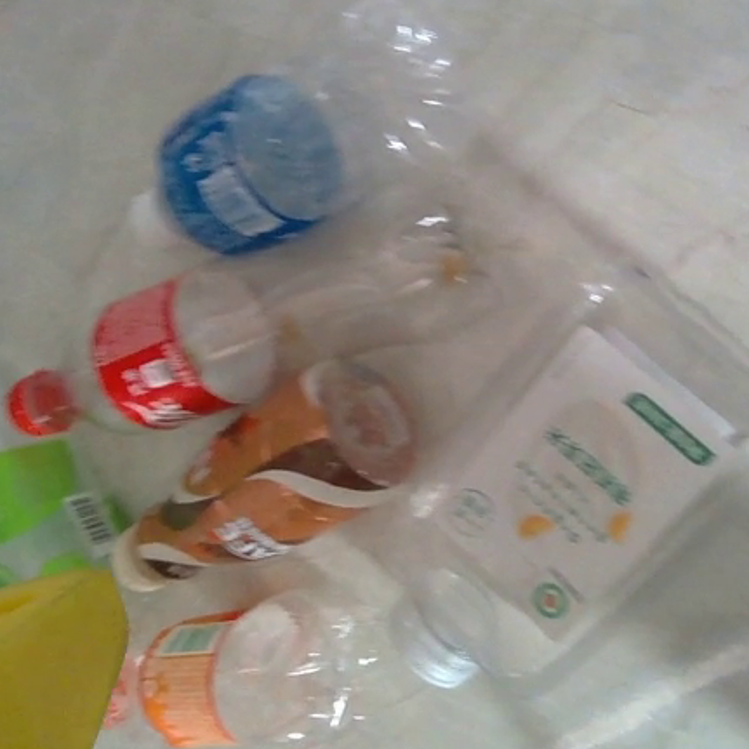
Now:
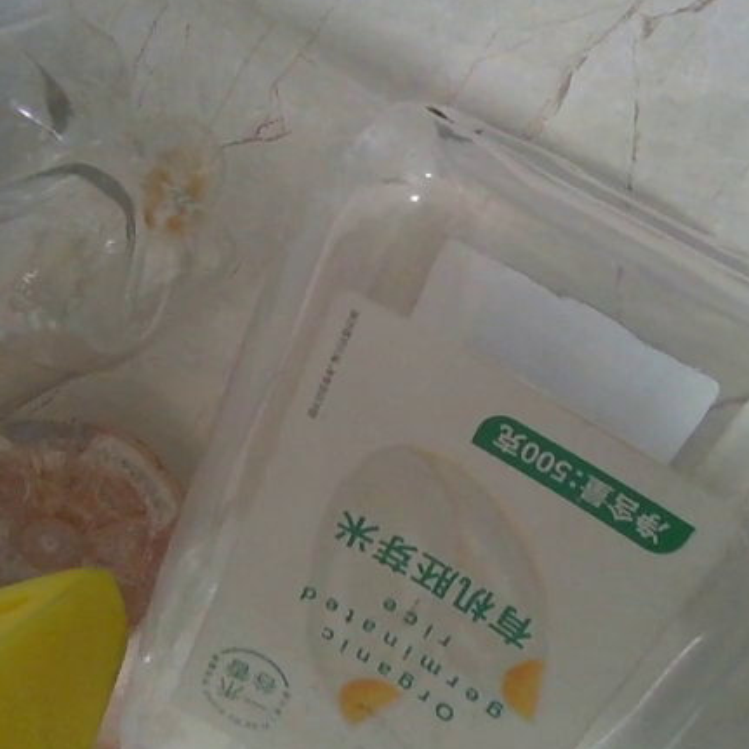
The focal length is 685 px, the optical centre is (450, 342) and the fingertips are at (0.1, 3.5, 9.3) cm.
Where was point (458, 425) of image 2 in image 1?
[619, 394]
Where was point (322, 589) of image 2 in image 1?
[528, 465]
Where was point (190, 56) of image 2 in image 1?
[488, 199]
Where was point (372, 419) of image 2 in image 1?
[581, 384]
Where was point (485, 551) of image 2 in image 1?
[617, 456]
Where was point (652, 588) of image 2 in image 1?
[691, 481]
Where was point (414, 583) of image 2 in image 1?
[576, 467]
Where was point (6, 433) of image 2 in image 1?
[344, 367]
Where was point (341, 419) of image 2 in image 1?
[567, 382]
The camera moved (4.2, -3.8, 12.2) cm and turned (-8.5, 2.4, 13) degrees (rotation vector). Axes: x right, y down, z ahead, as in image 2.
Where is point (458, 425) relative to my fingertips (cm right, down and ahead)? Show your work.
Match in image 1: (619, 394)
Lens distortion: small
Corrected for the turn = (619, 394) rotated by (8.5, -2.4, -13) degrees = (585, 257)
Parallax in y = 257 - 425 = -168 px
Pixels from centre = 257 - 342 = -85 px
Depth = (focal length · move down - pixels from centre · move ahead) / parallax = (685 · (-3.8) - (-85) · 12.2) / (-168) = (-2603 - (-1037)) / (-168) = -1566 / (-168) = 9.3 cm
Right of the camera = (x - centre x) · depth / focal length = (458 - 450) · 9.3 / 685 = 0.1 cm
Down from the camera = (y - centre y) · depth / focal length = (425 - 342) · 9.3 / 685 = 1.1 cm
Offset = (right, down, depth) - fingertips = (0.1, 1.1, 9.3) - (0.1, 3.5, 9.3) = (0.0, -2.4, 0.0) cm
Between the fingers? no
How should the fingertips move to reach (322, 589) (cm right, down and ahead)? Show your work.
Match in image 1: (528, 465)
Lens distortion: small
Corrected for the turn = (528, 465) rotated by (8.5, -2.4, -13) degrees = (512, 346)
Parallax in y = 346 - 589 = -243 px
Pixels from centre = 346 - 342 = 4 px
Depth = (focal length · move down - pixels from centre · move ahead) / parallax = (685 · (-3.8) - 4 · 12.2) / (-243) = (-2603 - 48.8) / (-243) = -2651.8 / (-243) = 10.9 cm
Right of the camera = (x - centre x) · depth / focal length = (322 - 450) · 10.9 / 685 = -2.0 cm
Down from the camera = (y - centre y) · depth / focal length = (589 - 342) · 10.9 / 685 = 3.9 cm
Offset = (right, down, depth) - fingertips = (-2.0, 3.9, 10.9) - (0.1, 3.5, 9.3) = (-2.1, 0.4, 1.6) cm
Between the fingers? maybe
